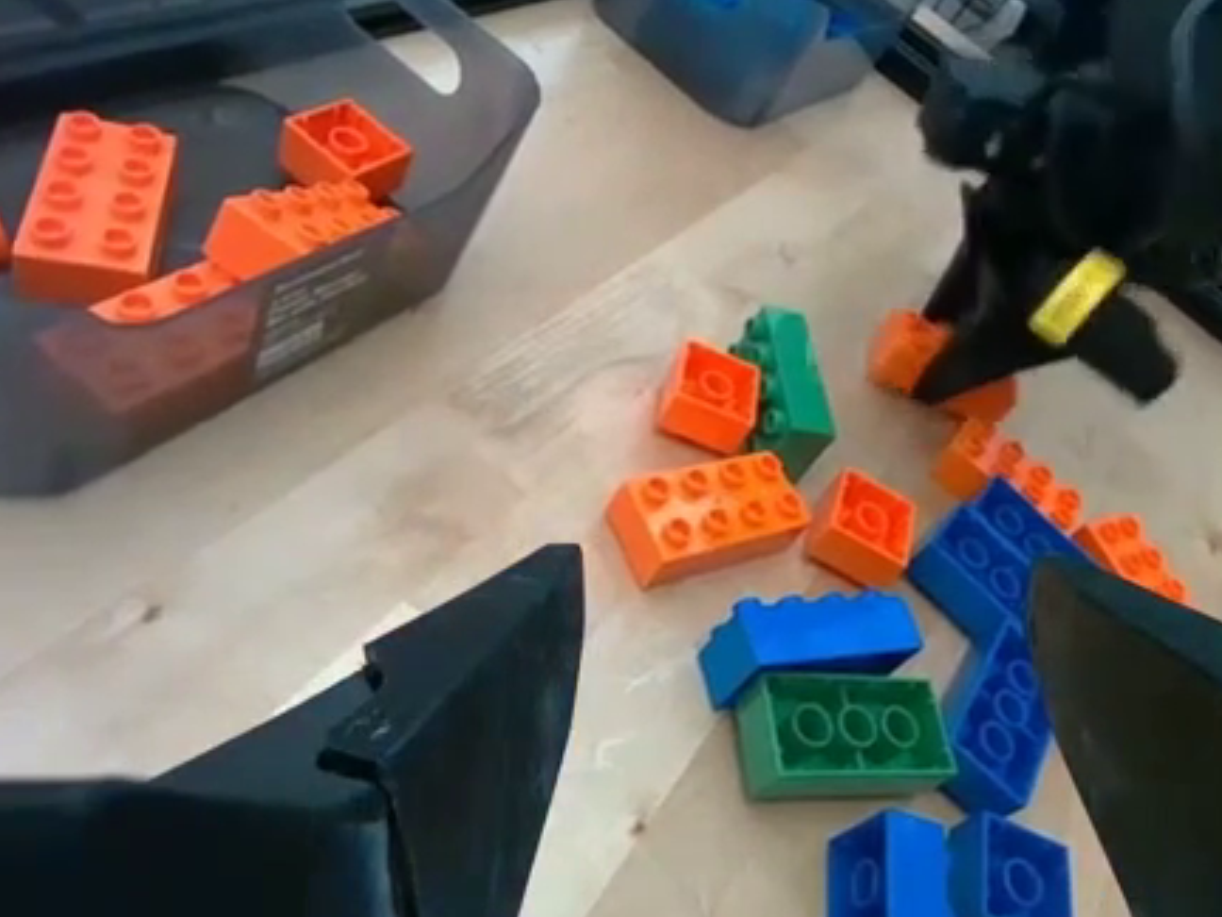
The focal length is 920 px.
> Shove the blue block seen at (889, 856) toward the orange brick seen at (705, 516): does it go left or right in this picture?
(1) left (2) right
(1) left
> Which side should I shove the green block seen at (844, 734) from, left or right, so it slides out of the frame across the closer side edge?
(1) right (2) left
(2) left
> Does nudging the orange brick seen at (705, 516) on its right side, as the camera sees it, move it farther or closer, relative to the blue block seen at (889, 856)?
(1) closer (2) farther
(2) farther
> If pixel rows were numbered from the bottom of the photo upward, which of the green block seen at (844, 734) or the orange brick seen at (705, 516) would sit on a lower-numbered row?
(1) the orange brick (2) the green block
(2) the green block
> In photo terms, if a rope tied to the green block seen at (844, 734) is pulled rightwards, does the green block seen at (844, 734) move toward the centre or away from the centre?
(1) away from the centre (2) toward the centre
(1) away from the centre
